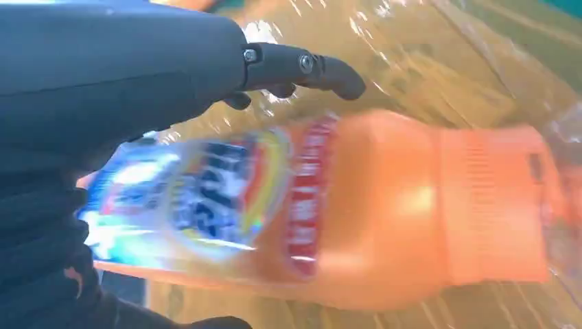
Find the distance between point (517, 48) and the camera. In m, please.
0.139 m
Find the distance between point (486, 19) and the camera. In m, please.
0.155 m
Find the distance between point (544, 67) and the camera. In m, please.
0.130 m
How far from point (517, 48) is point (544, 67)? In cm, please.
1.7 cm
